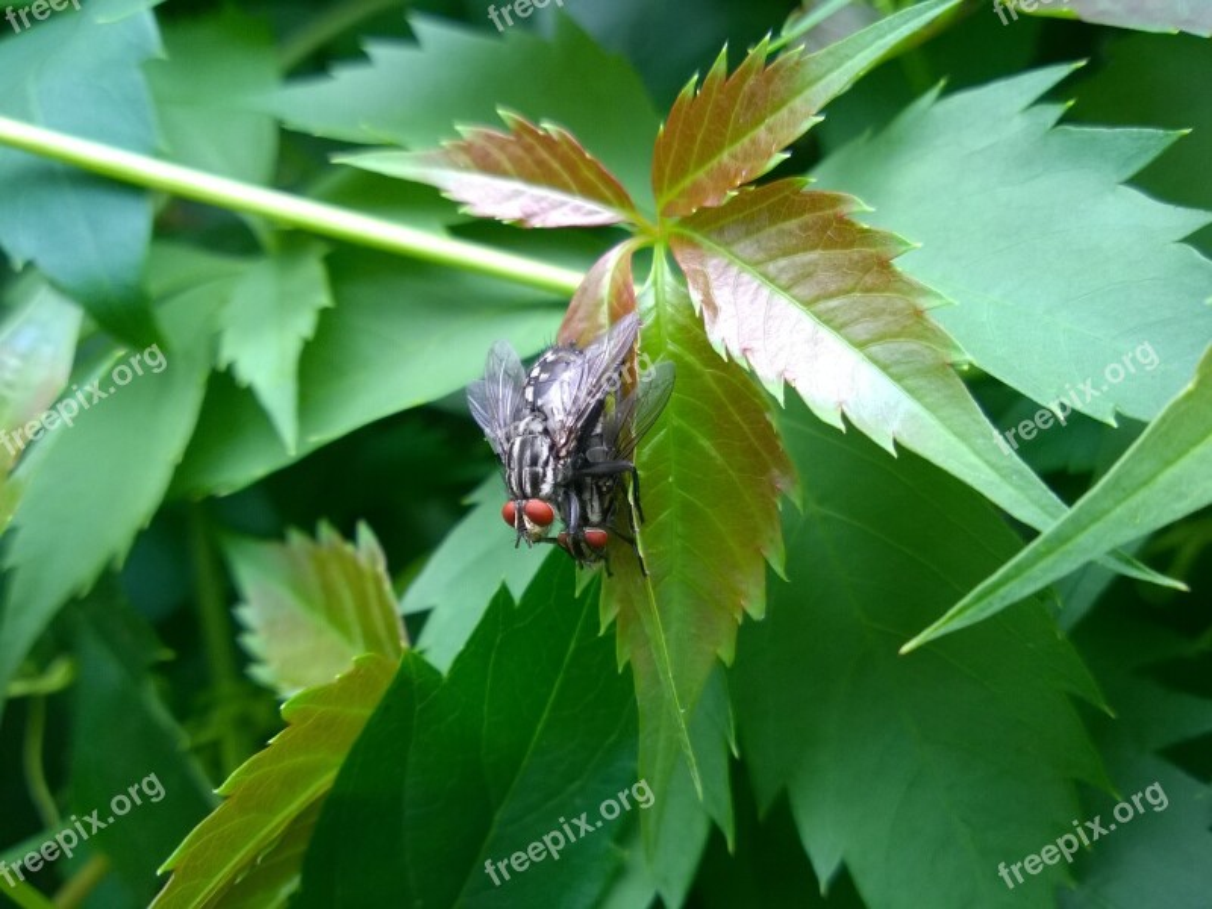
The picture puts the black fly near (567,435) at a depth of 9.1 centimeters.
